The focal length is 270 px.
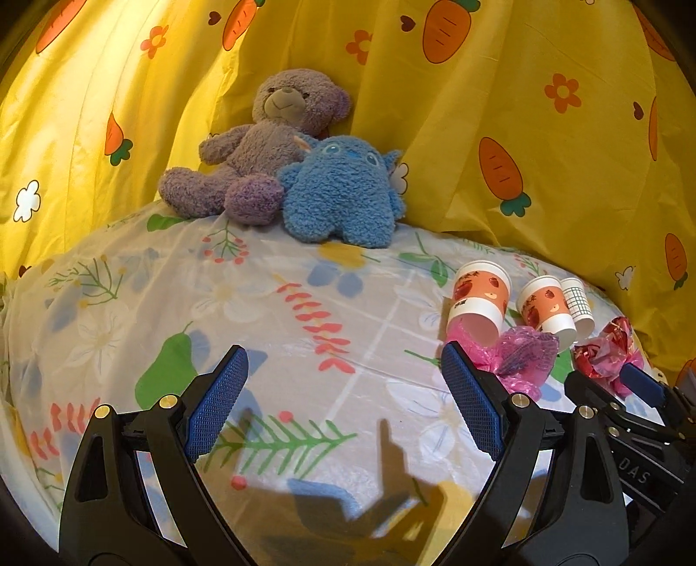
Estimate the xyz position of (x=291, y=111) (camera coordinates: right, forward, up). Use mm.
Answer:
(-97, 409, 302)

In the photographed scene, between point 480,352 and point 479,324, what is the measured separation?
0.099 feet

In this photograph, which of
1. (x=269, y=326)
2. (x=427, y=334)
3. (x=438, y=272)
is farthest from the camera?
(x=438, y=272)

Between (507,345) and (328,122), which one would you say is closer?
(507,345)

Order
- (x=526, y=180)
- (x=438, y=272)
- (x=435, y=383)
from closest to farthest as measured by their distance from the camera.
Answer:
(x=435, y=383) → (x=438, y=272) → (x=526, y=180)

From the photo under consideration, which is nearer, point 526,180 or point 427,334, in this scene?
point 427,334

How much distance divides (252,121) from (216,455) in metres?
0.597

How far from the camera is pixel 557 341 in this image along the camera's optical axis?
0.145m

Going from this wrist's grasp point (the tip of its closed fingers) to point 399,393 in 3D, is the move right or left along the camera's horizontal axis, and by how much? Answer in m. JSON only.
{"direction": "right", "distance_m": 0.043}

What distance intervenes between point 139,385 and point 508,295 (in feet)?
1.151

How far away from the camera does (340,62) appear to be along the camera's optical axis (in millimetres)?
406

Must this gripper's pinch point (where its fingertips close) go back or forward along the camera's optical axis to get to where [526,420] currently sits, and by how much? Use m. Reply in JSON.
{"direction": "back", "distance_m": 0.073}

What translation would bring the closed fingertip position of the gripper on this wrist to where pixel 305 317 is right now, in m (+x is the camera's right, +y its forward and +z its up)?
(-0.037, 0.117, -0.003)

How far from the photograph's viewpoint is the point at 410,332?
0.828 ft

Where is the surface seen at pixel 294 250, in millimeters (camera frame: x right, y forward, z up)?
(-64, 336, 35)

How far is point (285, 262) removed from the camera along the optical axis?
313mm

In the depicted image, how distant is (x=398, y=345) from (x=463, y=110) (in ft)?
1.088

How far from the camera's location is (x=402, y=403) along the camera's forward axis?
7.21 inches

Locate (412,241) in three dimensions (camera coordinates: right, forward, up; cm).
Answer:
(10.7, 41.1, 5.6)

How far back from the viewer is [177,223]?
0.343 m

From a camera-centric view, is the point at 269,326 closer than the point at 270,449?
No

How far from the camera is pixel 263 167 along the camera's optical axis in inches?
17.28

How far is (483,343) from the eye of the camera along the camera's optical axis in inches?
8.31

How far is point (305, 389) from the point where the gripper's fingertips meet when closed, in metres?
0.077

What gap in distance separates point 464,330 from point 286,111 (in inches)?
17.82

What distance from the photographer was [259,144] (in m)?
0.427

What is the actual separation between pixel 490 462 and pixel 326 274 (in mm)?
257
